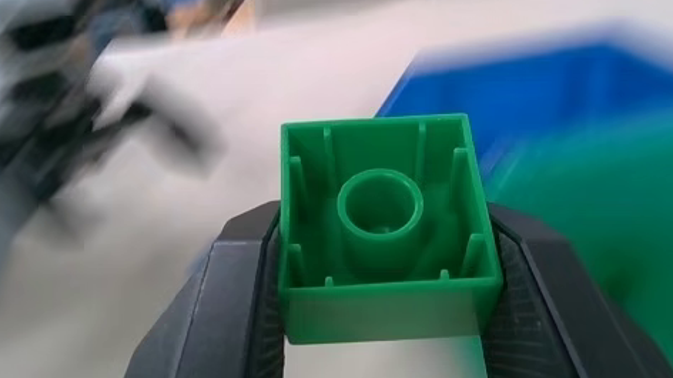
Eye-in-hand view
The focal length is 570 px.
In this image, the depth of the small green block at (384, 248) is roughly 3.4 inches.
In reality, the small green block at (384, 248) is 1.2 inches wide.
